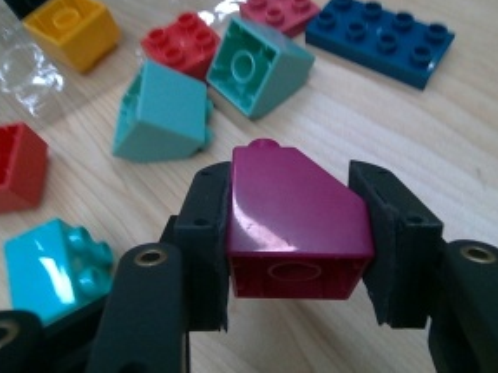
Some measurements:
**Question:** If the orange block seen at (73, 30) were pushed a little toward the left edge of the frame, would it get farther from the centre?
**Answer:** yes

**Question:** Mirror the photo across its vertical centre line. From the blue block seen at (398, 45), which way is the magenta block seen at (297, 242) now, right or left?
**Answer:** right

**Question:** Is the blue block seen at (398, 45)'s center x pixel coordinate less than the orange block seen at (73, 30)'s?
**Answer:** no

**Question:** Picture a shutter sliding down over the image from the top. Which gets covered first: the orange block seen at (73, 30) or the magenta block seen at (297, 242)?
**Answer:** the orange block

